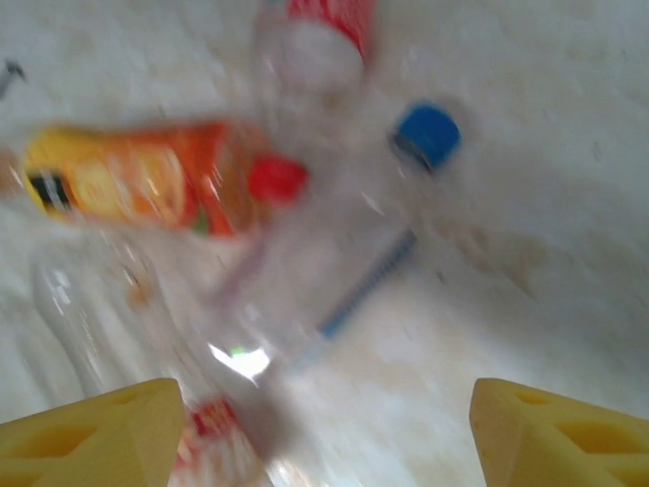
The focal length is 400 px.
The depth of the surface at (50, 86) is 0.31m.
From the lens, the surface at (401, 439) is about 0.20m away.
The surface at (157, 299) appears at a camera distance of 0.25m.
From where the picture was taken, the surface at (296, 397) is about 0.22m away.
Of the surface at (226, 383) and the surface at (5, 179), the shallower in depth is the surface at (226, 383).
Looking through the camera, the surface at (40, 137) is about 0.22m away.
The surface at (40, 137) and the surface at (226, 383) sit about 0.17m from each other.
